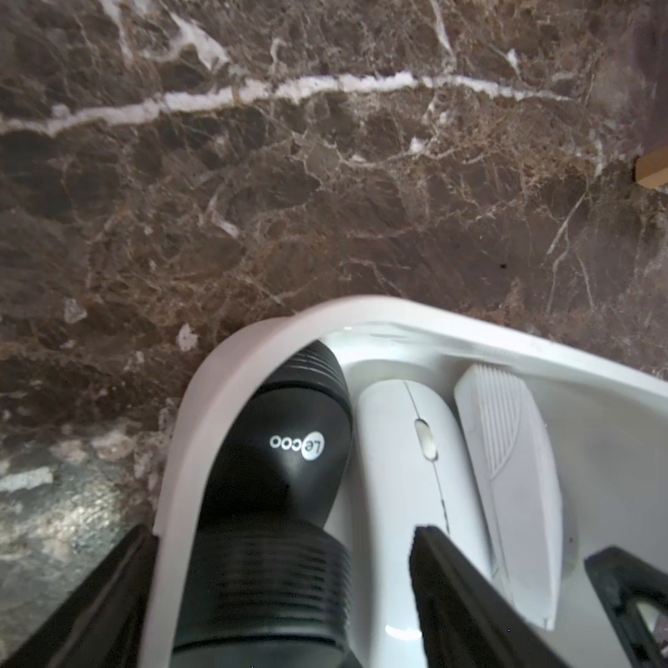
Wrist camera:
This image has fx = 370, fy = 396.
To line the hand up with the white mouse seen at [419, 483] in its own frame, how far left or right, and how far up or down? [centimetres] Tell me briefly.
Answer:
Move 4.9cm right and 2.0cm down.
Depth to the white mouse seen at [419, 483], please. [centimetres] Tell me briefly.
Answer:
Looks like 13.8cm.
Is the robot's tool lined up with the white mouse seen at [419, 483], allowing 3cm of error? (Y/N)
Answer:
N
